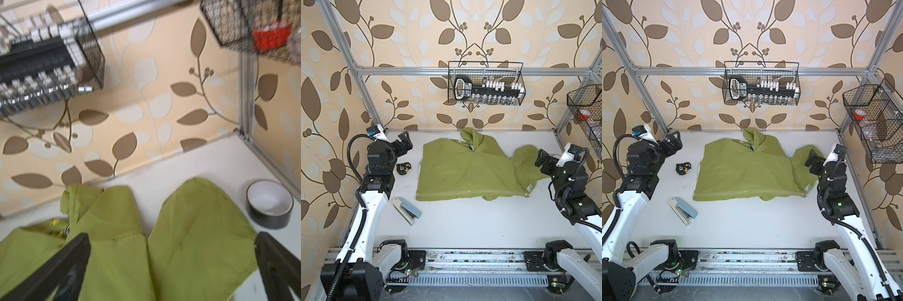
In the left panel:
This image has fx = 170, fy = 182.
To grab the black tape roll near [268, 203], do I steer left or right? right
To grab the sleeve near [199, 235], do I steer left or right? right
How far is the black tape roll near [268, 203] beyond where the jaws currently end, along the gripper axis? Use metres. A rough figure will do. 0.21
